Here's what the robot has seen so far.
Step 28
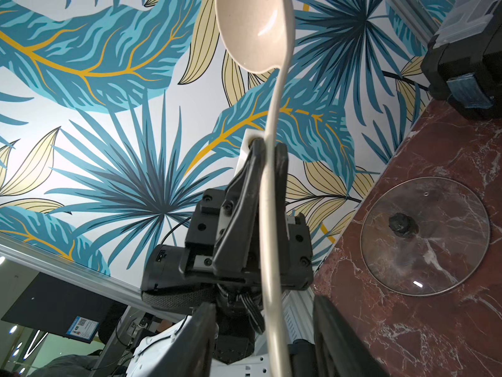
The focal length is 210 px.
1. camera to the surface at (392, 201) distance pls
roughly 50.8 cm
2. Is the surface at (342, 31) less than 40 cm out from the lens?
no
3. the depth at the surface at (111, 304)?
roughly 75.2 cm
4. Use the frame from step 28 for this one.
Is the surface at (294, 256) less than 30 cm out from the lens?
yes
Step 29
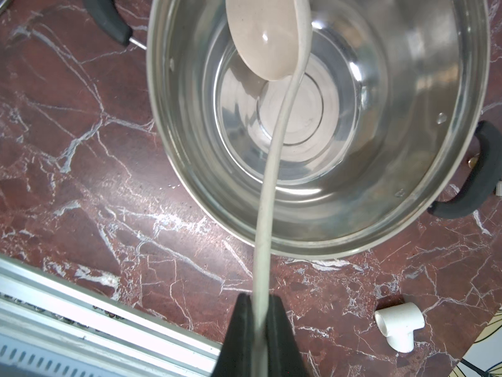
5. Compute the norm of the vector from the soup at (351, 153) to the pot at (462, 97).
roughly 11.7 cm
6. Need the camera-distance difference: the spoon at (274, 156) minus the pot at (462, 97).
roughly -6.0 cm
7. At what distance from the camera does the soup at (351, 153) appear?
roughly 27.2 cm
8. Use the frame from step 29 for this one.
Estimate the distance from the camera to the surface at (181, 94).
roughly 17.3 cm
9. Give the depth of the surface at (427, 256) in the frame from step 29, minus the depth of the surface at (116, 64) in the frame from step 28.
-14.8 cm
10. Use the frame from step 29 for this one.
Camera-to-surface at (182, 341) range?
roughly 32.2 cm
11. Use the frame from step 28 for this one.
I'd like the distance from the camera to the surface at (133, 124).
roughly 52.1 cm
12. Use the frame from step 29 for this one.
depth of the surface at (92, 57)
roughly 23.9 cm
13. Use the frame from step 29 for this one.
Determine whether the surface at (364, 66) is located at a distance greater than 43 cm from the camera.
no
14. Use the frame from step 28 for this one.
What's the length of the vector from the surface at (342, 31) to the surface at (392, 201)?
roughly 42.5 cm
